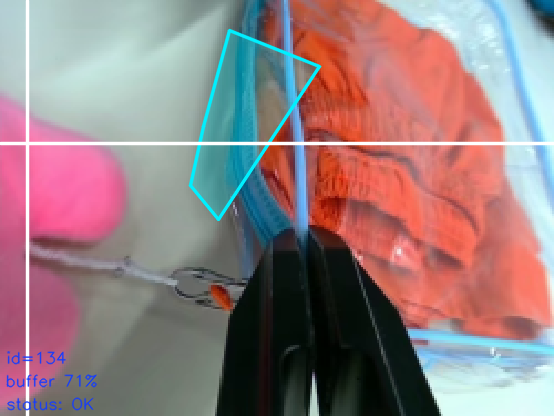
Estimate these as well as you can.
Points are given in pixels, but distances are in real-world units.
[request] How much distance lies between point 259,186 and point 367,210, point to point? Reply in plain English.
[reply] Around 0.043 m, point to point.
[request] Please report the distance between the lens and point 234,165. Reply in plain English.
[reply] Roughly 0.117 m from the viewpoint.
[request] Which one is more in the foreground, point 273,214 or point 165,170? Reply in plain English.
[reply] Point 273,214, it seems.
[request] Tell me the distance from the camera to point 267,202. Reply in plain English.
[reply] Point 267,202 sits about 0.102 m away.
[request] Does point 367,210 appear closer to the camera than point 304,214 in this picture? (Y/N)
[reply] N
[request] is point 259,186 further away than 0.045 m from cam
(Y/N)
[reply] Y
